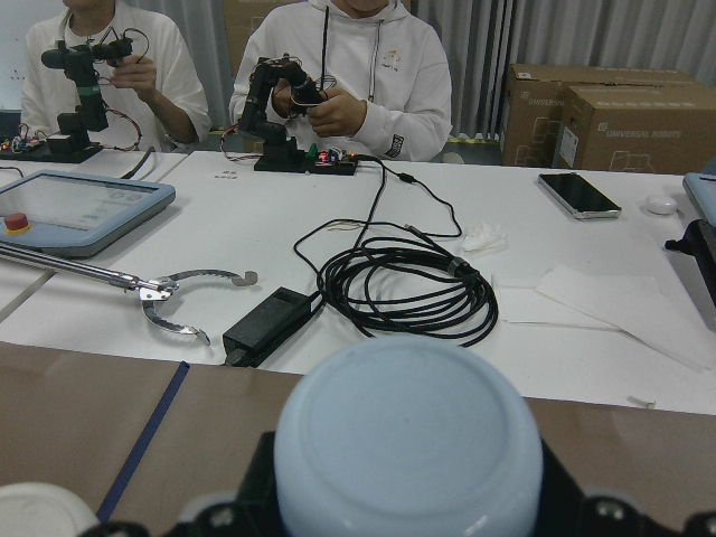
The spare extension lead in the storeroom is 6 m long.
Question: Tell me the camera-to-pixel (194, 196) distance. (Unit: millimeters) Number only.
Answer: 919

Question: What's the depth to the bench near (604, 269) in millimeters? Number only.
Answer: 721

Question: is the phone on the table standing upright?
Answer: No, it's lying flat on the table.

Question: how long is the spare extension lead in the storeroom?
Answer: 6 m

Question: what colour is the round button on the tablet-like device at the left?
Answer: The button is red.

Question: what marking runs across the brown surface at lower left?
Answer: a dark blue stripe

